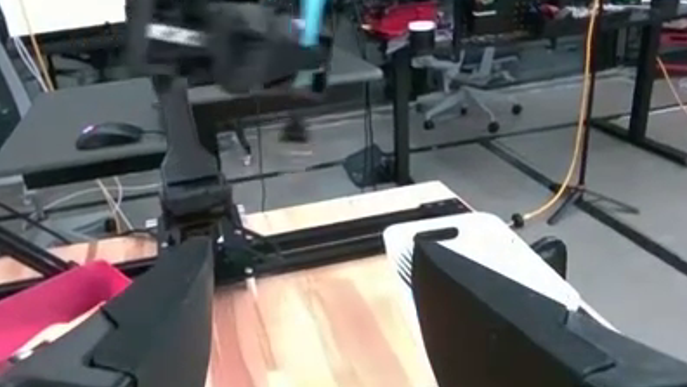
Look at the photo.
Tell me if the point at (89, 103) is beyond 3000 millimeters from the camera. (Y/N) N
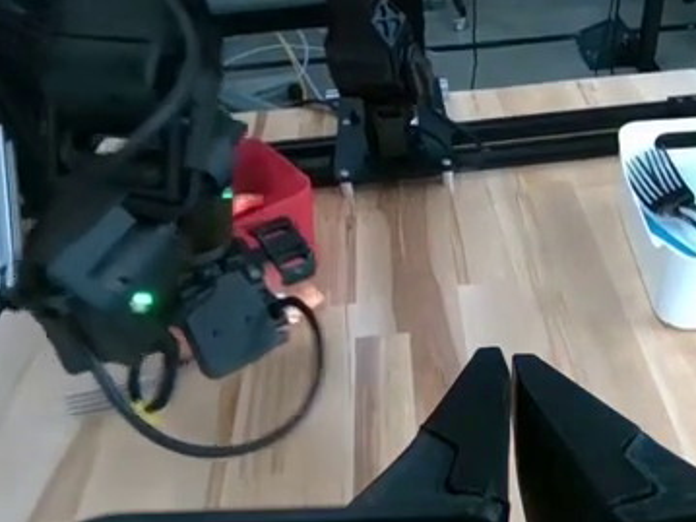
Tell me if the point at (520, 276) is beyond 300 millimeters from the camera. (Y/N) Y
